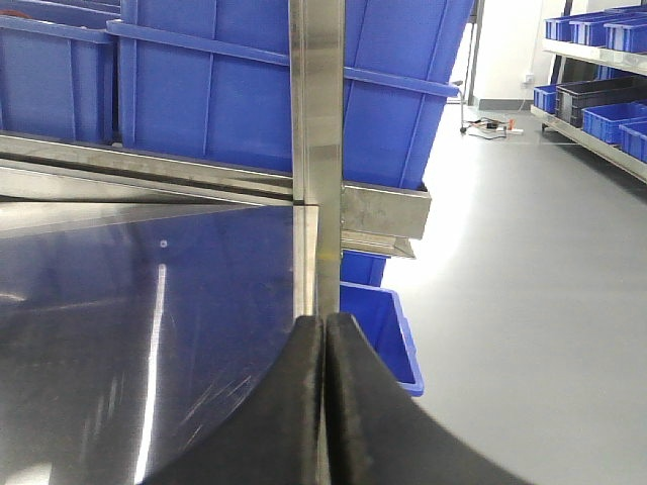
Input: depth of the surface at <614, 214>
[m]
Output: 2.755 m
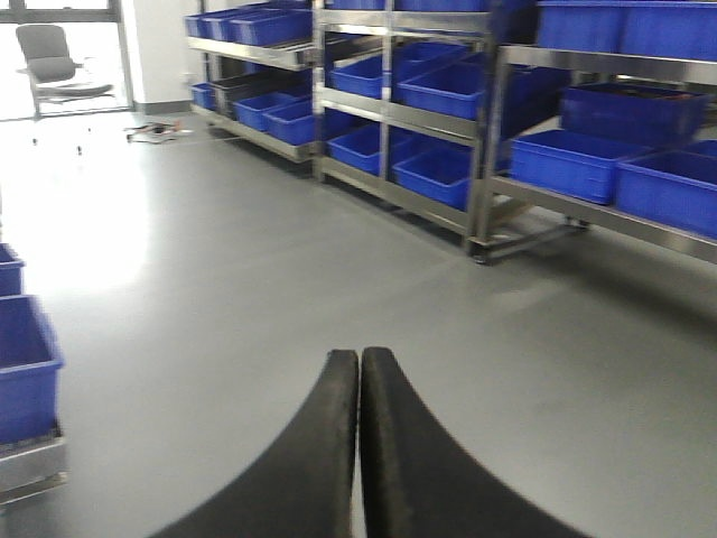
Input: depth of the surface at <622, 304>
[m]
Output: 2.123 m
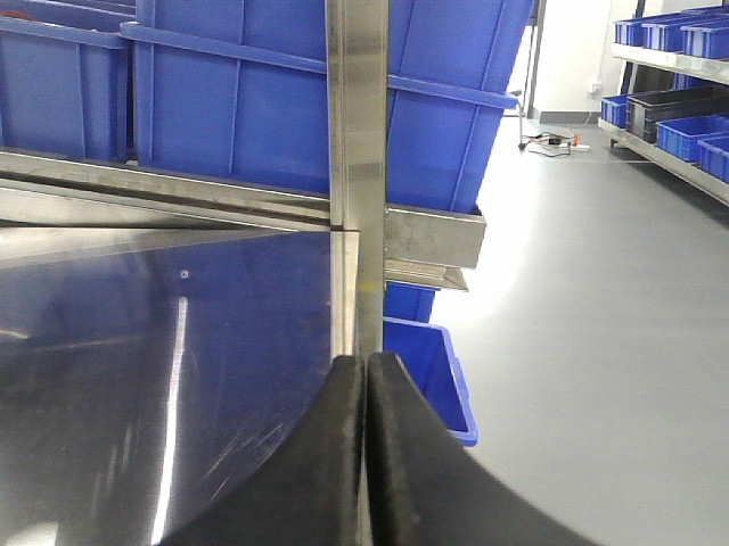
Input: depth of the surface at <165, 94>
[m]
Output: 0.697 m
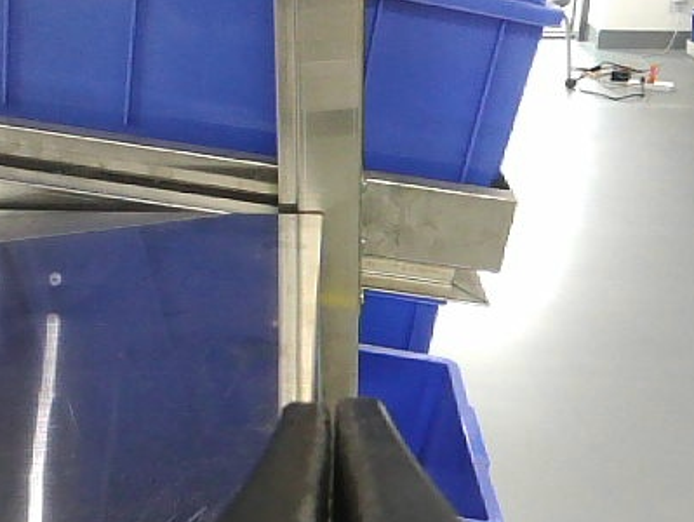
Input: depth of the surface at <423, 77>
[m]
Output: 0.721 m
